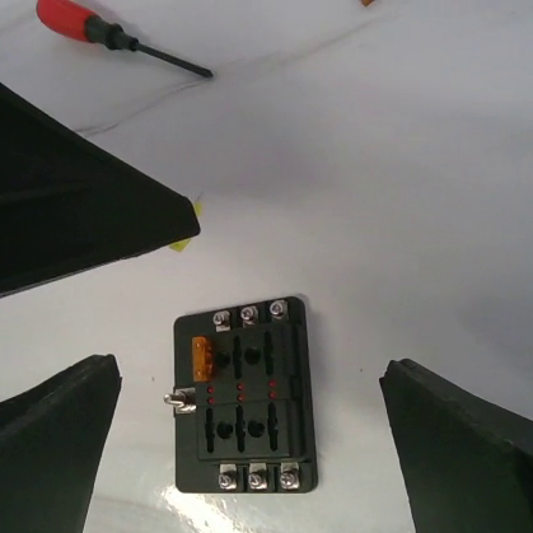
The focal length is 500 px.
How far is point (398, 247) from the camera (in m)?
0.216
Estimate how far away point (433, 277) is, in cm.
20.7
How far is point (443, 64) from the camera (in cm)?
22.3
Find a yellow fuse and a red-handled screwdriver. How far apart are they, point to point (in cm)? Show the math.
Yellow fuse: at (201, 344), depth ≈ 22.0 cm
Red-handled screwdriver: at (85, 28), depth ≈ 32.8 cm
Difference in the image plane ≈ 22.0 cm
Depth difference = 32.8 - 22.0 = 10.8 cm
Total distance = sqrt(difference in the image plane^2 + depth difference^2) = sqrt(22.0^2 + 10.8^2) = 24.5 cm
